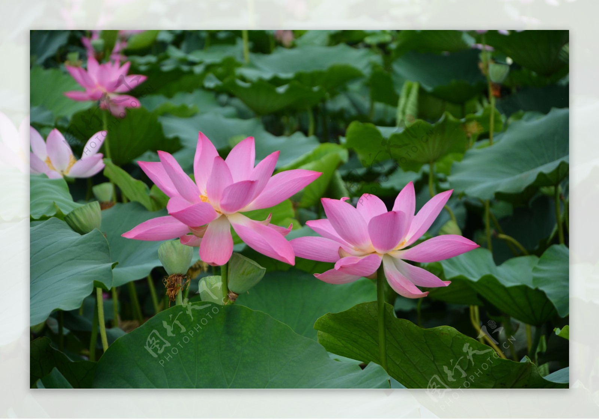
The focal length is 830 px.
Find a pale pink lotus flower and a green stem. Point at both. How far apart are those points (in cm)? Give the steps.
Pale pink lotus flower: pixel (223, 201), depth ~ 86.5 cm
Green stem: pixel (381, 317), depth ~ 92.0 cm
Difference in the image plane ~ 21.4 cm
Depth difference = 92.0 - 86.5 = 5.5 cm
Distance = sqrt(difference in the image plane**2 + depth difference**2) = sqrt(21.4**2 + 5.5**2) = 22.1 cm
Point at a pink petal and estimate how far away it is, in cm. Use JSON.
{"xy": [437, 249], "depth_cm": 89.8}
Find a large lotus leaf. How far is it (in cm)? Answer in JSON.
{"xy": [225, 355], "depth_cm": 99.1}
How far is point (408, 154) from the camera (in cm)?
133.6
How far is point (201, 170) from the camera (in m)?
0.90
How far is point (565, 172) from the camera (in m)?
1.21
